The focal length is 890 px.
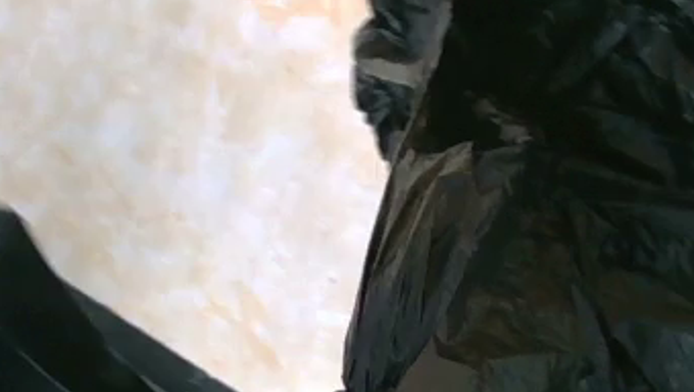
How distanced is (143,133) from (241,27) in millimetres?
85

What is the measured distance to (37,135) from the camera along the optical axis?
0.55 meters

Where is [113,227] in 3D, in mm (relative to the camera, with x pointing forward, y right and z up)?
(514, -134, -19)

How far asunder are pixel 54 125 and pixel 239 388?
203 mm

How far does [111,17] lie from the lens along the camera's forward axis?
20.65 inches

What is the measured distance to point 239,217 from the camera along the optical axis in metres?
0.47

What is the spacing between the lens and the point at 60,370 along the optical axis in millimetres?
182

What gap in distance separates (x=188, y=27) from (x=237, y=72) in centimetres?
4.3

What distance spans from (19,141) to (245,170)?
0.577ft

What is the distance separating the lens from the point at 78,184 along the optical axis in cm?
53.1

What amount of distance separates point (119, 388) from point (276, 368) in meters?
0.26

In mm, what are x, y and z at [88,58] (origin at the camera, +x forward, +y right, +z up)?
(532, -150, 79)

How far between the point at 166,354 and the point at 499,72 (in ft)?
0.82

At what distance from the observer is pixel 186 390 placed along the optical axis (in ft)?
1.58

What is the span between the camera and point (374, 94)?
412 mm

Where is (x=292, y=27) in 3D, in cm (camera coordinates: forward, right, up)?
(45.9, -2.7, 8.4)

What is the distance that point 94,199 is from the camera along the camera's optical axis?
52.3 centimetres

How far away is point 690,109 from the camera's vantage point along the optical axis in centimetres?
32.8
